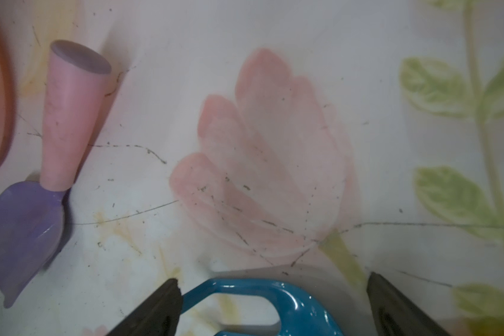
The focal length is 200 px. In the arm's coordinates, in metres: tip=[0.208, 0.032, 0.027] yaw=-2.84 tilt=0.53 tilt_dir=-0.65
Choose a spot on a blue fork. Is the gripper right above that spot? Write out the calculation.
Blue fork: pixel (309, 335)
Spot straight below the gripper: (282, 271)
Offset right in the image ≈ 0.015 m
Offset up in the image ≈ -0.028 m
Image right, in the arm's axes = (cos(yaw), sin(yaw)) = (cos(-2.84), sin(-2.84)) = (-0.955, -0.297)
Image up, in the arm's axes = (-sin(yaw), cos(yaw)) = (0.297, -0.955)
Move = offset right * image right + offset up * image up = 0.015 * (-0.955, -0.297) + (-0.028) * (0.297, -0.955) = (-0.023, 0.022) m
New position = tip + move = (0.208, 0.032) + (-0.023, 0.022) = (0.185, 0.054) m
Length of the move = sqrt((-0.023)^2 + 0.022^2) = 0.032 m
Lined up (within 0.02 m)? 0.032 >= 0.02, so no
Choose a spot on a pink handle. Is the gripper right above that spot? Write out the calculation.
Pink handle: pixel (79, 70)
Spot straight below the gripper: (282, 271)
Offset right in the image ≈ -0.105 m
Offset up in the image ≈ 0.102 m
Image right, in the arm's axes = (cos(yaw), sin(yaw)) = (cos(-2.84), sin(-2.84)) = (-0.955, -0.297)
Image up, in the arm's axes = (-sin(yaw), cos(yaw)) = (0.297, -0.955)
Move = offset right * image right + offset up * image up = -0.105 * (-0.955, -0.297) + 0.102 * (0.297, -0.955) = (0.131, -0.066) m
New position = tip + move = (0.208, 0.032) + (0.131, -0.066) = (0.339, -0.034) m
Length of the move = sqrt(0.131^2 + (-0.066)^2) = 0.147 m
Lined up (within 0.02 m)? 0.147 >= 0.02, so no
